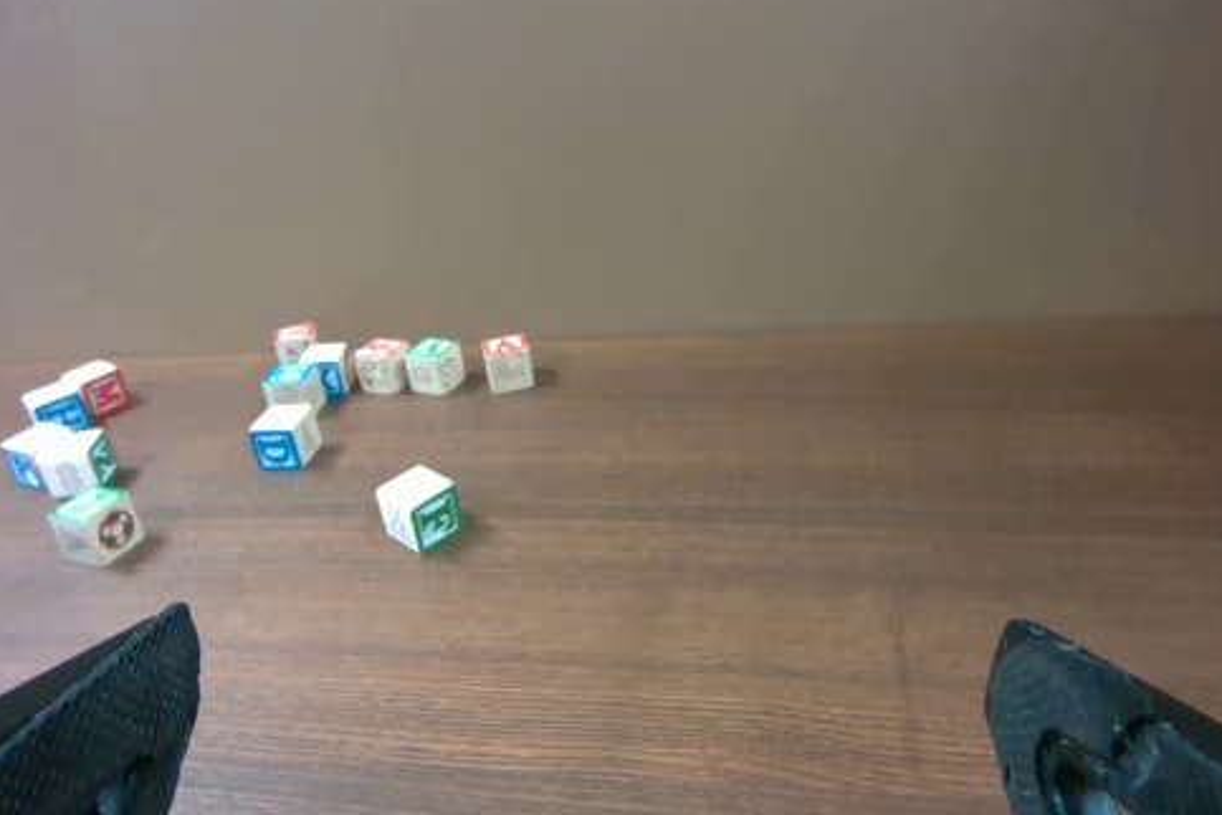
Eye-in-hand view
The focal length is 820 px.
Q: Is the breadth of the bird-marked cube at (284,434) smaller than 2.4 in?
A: Yep.
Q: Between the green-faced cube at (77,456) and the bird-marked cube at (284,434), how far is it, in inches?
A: Approximately 5.0 in.
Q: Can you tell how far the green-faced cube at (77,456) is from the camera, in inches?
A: Approximately 19.6 in.
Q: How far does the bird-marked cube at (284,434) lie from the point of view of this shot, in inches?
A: Approximately 19.7 in.
